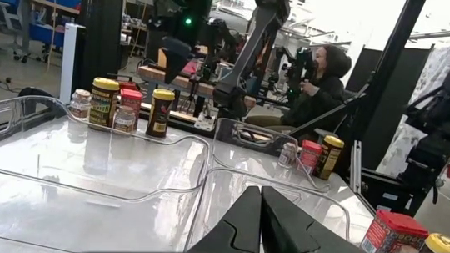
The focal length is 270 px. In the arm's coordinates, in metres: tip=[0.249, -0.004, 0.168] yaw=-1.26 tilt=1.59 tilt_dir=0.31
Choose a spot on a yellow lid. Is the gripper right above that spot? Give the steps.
Yellow lid: pixel (440, 243)
Spot straight below the gripper: below the picture
Error right in the picture ≈ 0.245 m
Error up in the picture ≈ 0.151 m
Picture right, in the arm's axes = (cos(yaw), sin(yaw)) = (cos(-1.26), sin(-1.26)) = (0.306, -0.952)
Picture up, in the arm's axes = (-sin(yaw), cos(yaw)) = (0.952, 0.306)
Move = error right × picture right + error up × picture up = 0.245 × (0.306, -0.952) + 0.151 × (0.952, 0.306) = (0.219, -0.187) m
New position = tip + move = (0.249, -0.004) + (0.219, -0.187) = (0.468, -0.191) m
Length of the move = √(0.219² + (-0.187)²) = 0.288 m
Lined up (within 0.02 m)? 0.288 ≥ 0.02, so no
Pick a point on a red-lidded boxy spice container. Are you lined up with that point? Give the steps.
Red-lidded boxy spice container: pixel (396, 235)
Spot straight below the gripper: below the picture
Error right in the picture ≈ 0.251 m
Error up in the picture ≈ 0.220 m
Picture right, in the arm's axes = (cos(yaw), sin(yaw)) = (cos(-1.26), sin(-1.26)) = (0.306, -0.952)
Picture up, in the arm's axes = (-sin(yaw), cos(yaw)) = (0.952, 0.306)
Move = error right × picture right + error up × picture up = 0.251 × (0.306, -0.952) + 0.220 × (0.952, 0.306) = (0.286, -0.172) m
New position = tip + move = (0.249, -0.004) + (0.286, -0.172) = (0.535, -0.176) m
Length of the move = √(0.286² + (-0.172)²) = 0.334 m
Lined up (within 0.02 m)? 0.334 ≥ 0.02, so no
